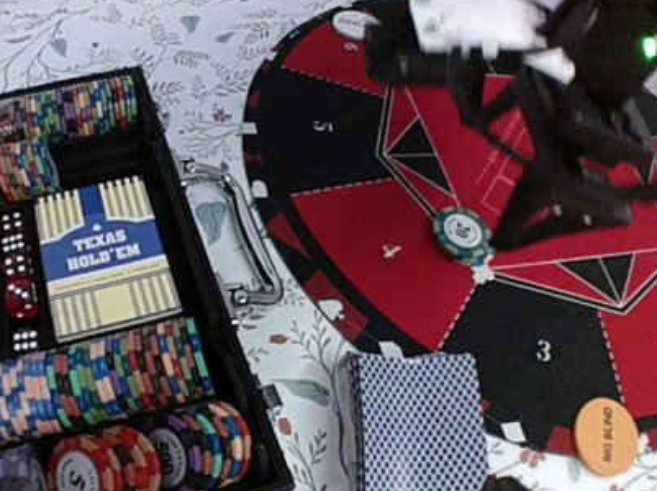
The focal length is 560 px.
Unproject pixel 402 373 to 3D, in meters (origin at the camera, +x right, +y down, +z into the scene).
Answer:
(0.037, 0.063, 0.269)

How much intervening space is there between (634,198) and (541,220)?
53 mm

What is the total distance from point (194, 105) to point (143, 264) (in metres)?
0.163

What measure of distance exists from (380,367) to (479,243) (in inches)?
5.06

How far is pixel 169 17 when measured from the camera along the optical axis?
46.2cm

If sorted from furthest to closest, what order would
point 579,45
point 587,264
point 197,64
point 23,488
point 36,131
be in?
point 197,64 > point 587,264 > point 36,131 > point 579,45 > point 23,488

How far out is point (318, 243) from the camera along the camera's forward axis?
339 millimetres

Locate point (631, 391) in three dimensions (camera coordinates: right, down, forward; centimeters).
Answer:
(19.6, 9.3, 31.7)

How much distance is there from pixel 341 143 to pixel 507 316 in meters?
0.167

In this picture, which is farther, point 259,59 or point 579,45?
point 259,59

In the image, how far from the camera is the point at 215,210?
0.342 metres

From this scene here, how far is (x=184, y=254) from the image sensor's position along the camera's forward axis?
0.282 meters

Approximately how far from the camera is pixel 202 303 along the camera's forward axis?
261 millimetres

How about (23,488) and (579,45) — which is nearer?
(23,488)

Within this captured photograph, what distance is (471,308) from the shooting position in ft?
1.089

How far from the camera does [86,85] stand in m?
0.325

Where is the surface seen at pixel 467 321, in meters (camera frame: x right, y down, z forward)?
(0.083, 0.045, 0.326)

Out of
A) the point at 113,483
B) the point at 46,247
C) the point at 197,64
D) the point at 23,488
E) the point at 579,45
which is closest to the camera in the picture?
the point at 23,488

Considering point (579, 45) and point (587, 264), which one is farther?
point (587, 264)

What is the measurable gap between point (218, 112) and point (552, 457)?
320 millimetres

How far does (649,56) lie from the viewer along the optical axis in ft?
0.709

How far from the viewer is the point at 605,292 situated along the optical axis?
1.183 ft

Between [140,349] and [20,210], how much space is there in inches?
5.01
